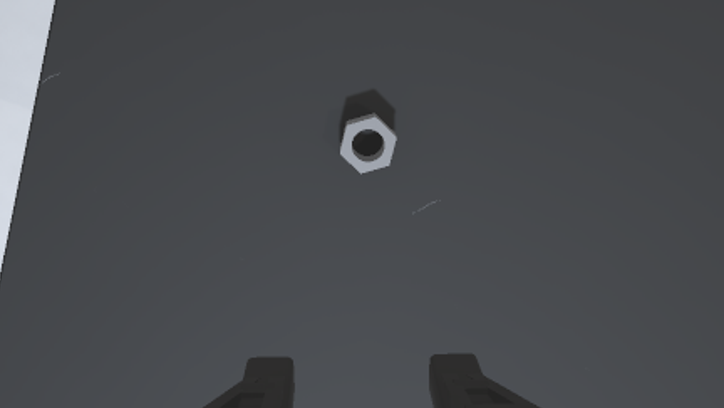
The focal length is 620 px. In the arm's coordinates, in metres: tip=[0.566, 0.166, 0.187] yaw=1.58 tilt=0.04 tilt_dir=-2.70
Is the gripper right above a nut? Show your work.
Nut: at (376, 158)
Where the gripper would land: (351, 152)
Offset right in the image ≈ 0.013 m
Offset up in the image ≈ -0.004 m
Image right, in the arm's axes = (cos(yaw), sin(yaw)) = (cos(1.58), sin(1.58)) = (-0.009, 1.000)
Image up, in the arm's axes = (-sin(yaw), cos(yaw)) = (-1.000, -0.009)
Move = offset right × image right + offset up × image up = 0.013 × (-0.009, 1.000) + (-0.004) × (-1.000, -0.009) = (0.004, 0.013) m
New position = tip + move = (0.566, 0.166) + (0.004, 0.013) = (0.570, 0.179) m
Distance to move = √(0.004² + 0.013²) = 0.014 m
Lined up (within 0.02 m)? 0.014 < 0.02, so yes
